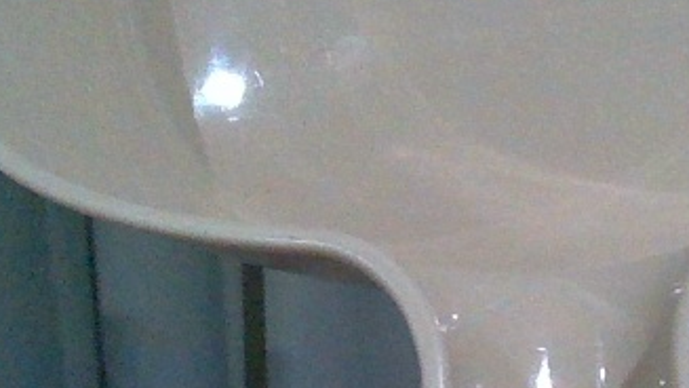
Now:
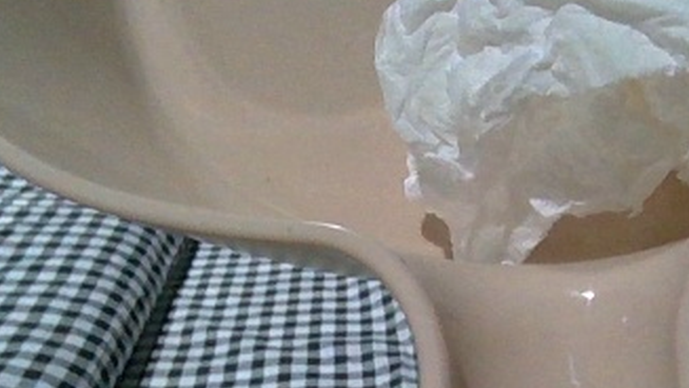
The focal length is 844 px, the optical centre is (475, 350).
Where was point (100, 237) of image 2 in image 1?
out of view
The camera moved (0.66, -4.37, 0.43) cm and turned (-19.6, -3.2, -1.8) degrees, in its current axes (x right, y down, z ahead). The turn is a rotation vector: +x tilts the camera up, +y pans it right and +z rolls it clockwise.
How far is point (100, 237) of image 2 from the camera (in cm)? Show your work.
Match in image 1: out of view, so can't triangulate
Depth ≈ 67.7 cm
